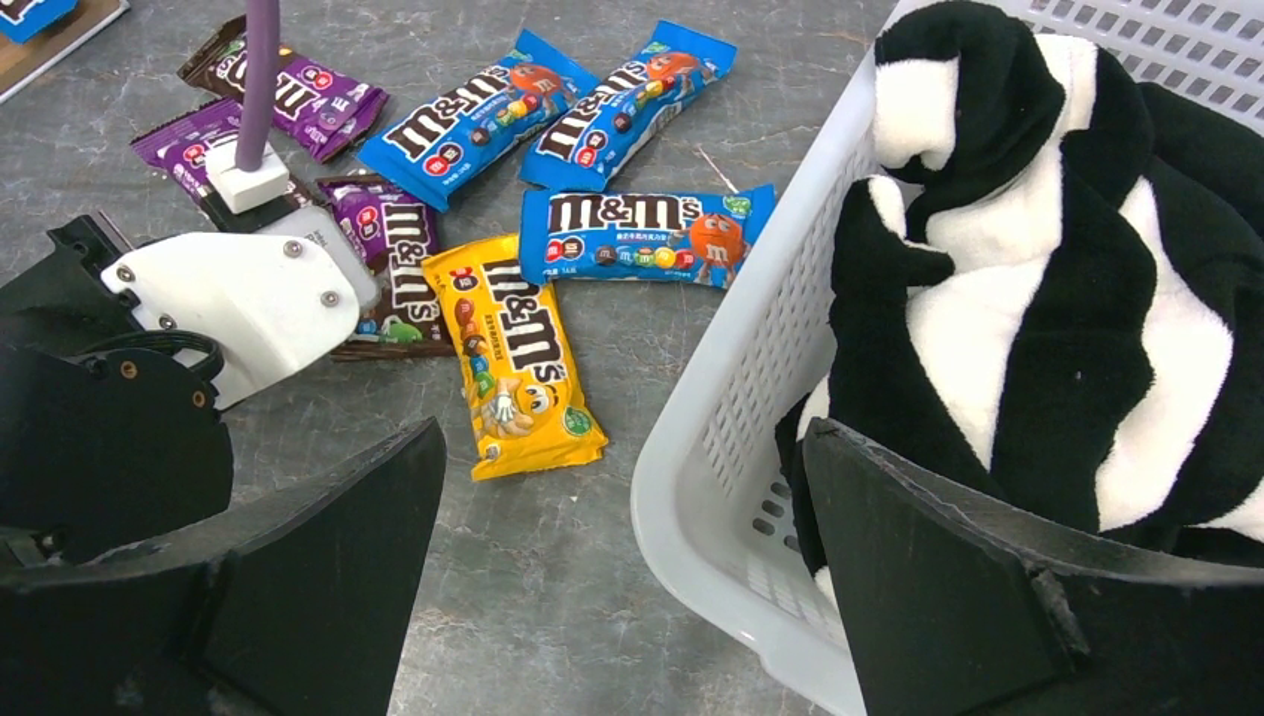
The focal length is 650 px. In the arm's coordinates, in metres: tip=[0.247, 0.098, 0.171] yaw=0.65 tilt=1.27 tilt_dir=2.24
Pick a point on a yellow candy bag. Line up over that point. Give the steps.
Yellow candy bag: at (537, 431)
Going straight down, the gripper lands at: (632, 483)
Offset right in the image: about -0.047 m
Offset up in the image: about 0.039 m
Image right, in the arm's axes = (cos(yaw), sin(yaw)) = (cos(0.65), sin(0.65)) = (0.796, 0.605)
Image up, in the arm's axes = (-sin(yaw), cos(yaw)) = (-0.605, 0.796)
Move = offset right * image right + offset up * image up = -0.047 * (0.796, 0.605) + 0.039 * (-0.605, 0.796) = (-0.061, 0.003) m
New position = tip + move = (0.247, 0.098) + (-0.061, 0.003) = (0.186, 0.101) m
Distance to move = sqrt((-0.061)^2 + 0.003^2) = 0.061 m
Already lined up (within 0.02 m)? 0.061 >= 0.02, so no
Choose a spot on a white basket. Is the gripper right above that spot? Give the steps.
White basket: at (1191, 52)
Going straight down, the gripper lands at: (632, 483)
Offset right in the image: about 0.258 m
Offset up in the image: about 0.204 m
Image right, in the arm's axes = (cos(yaw), sin(yaw)) = (cos(0.65), sin(0.65)) = (0.796, 0.605)
Image up, in the arm's axes = (-sin(yaw), cos(yaw)) = (-0.605, 0.796)
Move = offset right * image right + offset up * image up = 0.258 * (0.796, 0.605) + 0.204 * (-0.605, 0.796) = (0.082, 0.318) m
New position = tip + move = (0.247, 0.098) + (0.082, 0.318) = (0.329, 0.416) m
Distance to move = sqrt(0.082^2 + 0.318^2) = 0.328 m
Lined up (within 0.02 m)? 0.328 >= 0.02, so no
